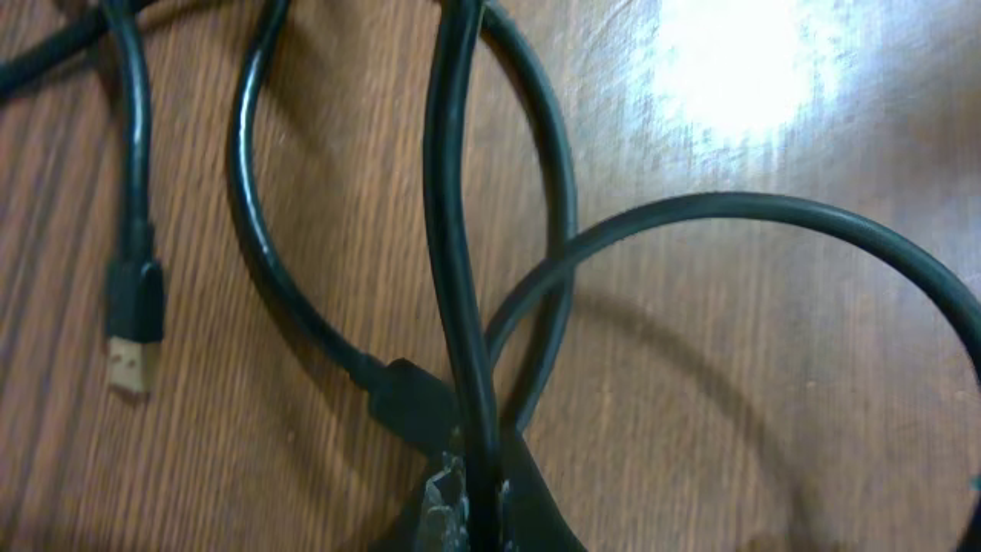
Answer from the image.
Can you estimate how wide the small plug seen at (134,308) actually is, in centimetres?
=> approximately 1.4 cm
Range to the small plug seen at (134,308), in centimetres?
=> approximately 12.5 cm
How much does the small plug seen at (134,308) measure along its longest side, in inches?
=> approximately 1.3 in
